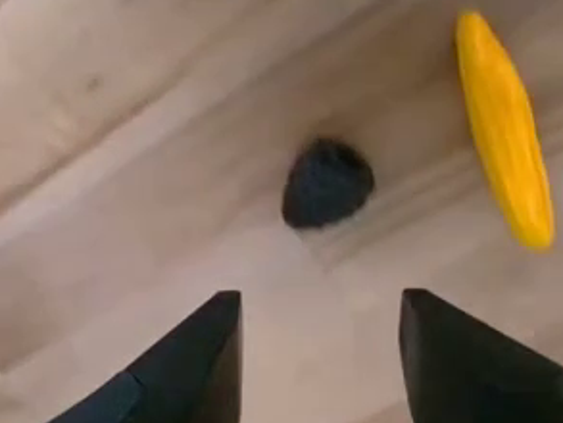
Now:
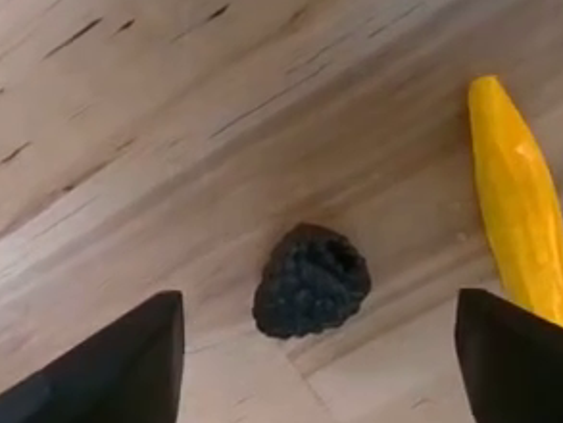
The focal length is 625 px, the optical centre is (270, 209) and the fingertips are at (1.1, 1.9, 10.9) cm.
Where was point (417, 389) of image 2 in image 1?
[420, 284]
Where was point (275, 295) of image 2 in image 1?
[298, 192]
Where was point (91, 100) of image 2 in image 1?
[154, 39]
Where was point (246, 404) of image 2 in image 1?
[281, 295]
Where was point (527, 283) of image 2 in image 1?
[508, 191]
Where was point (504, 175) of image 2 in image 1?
[485, 97]
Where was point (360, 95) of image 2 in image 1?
[370, 28]
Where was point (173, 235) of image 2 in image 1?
[221, 147]
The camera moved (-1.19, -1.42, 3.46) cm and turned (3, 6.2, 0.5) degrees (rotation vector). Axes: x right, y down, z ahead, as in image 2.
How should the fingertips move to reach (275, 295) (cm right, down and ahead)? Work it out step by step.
Same point in image 1: (298, 192)
Lens distortion: small
Without the rotation = (298, 192) rotated by (-3, -6.2, -0.5) degrees = (230, 225)
Parallax in y = 225 - 295 = -70 px
Pixels from centre = 225 - 209 = 16 px
Depth = (focal length * move down - pixels from centre * move ahead) / parallax = (625 * (-1.42) - 16 * 3.46) / (-70) = (-887.5 - 55.36) / (-70) = -942.86 / (-70) = 13.5 cm
Right of the camera = (x - centre x) * depth / focal length = (275 - 270) * 13.5 / 625 = 0.1 cm
Down from the camera = (y - centre y) * depth / focal length = (295 - 209) * 13.5 / 625 = 1.9 cm
From the fingertips = (right, down, depth) - fingertips = (0.1, 1.9, 13.5) - (1.1, 1.9, 10.9) = (-1.0, 0.0, 2.6) cm
Would closing now pinch that exact spot? no
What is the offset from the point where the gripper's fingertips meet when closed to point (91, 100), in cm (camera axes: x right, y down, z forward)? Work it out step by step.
Same point in image 1: (154, 39)
Lens distortion: small
Without the rotation = (154, 39) rotated by (-3, -6.2, -0.5) degrees = (83, 71)
Parallax in y = 71 - 100 = -29 px
Pixels from centre = 71 - 209 = -138 px
Depth = (focal length * move down - pixels from centre * move ahead) / parallax = (625 * (-1.42) - (-138) * 3.46) / (-29) = (-887.5 - (-477.48)) / (-29) = -410.02 / (-29) = 14.1 cm
Right of the camera = (x - centre x) * depth / focal length = (91 - 270) * 14.1 / 625 = -4.0 cm
Down from the camera = (y - centre y) * depth / focal length = (100 - 209) * 14.1 / 625 = -2.5 cm
From the fingertips = (right, down, depth) - fingertips = (-4.0, -2.5, 14.1) - (1.1, 1.9, 10.9) = (-5.1, -4.4, 3.2) cm
Would closing now pinch that exact spot? no
